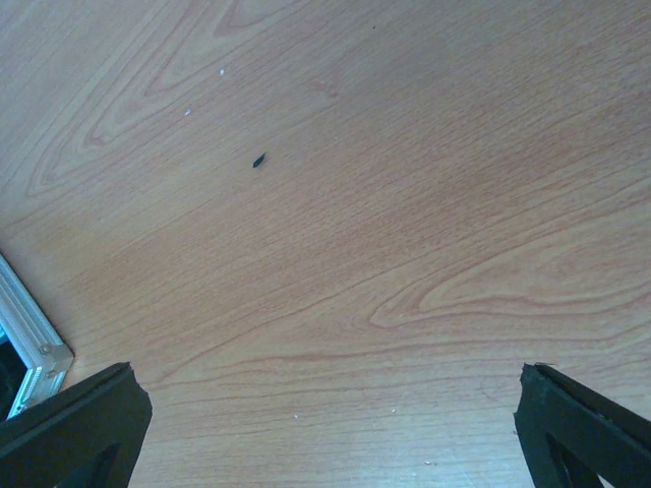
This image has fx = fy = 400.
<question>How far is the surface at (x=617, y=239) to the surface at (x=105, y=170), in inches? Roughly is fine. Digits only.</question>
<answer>13</answer>
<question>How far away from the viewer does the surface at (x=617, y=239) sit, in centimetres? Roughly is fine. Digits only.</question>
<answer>15</answer>
